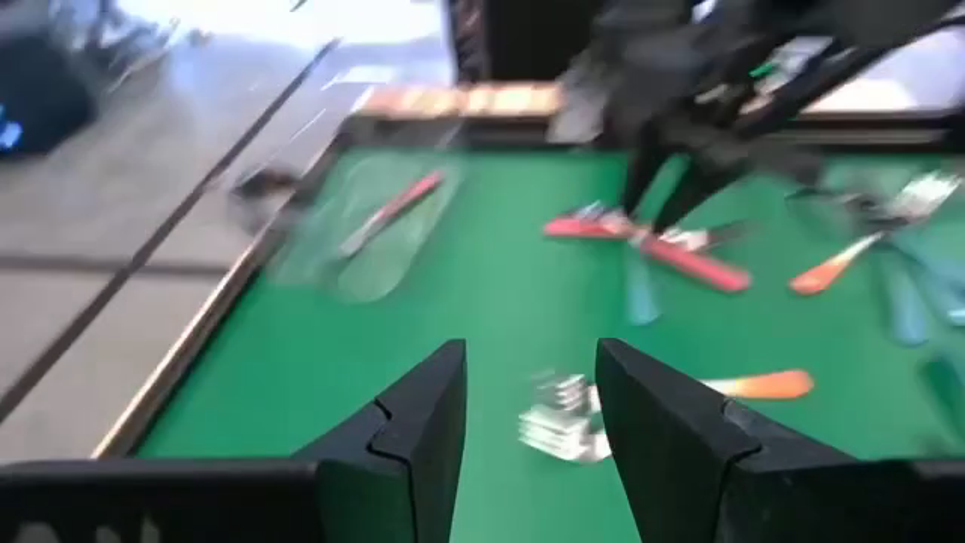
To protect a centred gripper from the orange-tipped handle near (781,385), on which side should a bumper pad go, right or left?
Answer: right
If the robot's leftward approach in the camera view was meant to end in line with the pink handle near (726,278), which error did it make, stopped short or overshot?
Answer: overshot
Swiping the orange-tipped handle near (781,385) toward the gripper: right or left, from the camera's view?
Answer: left
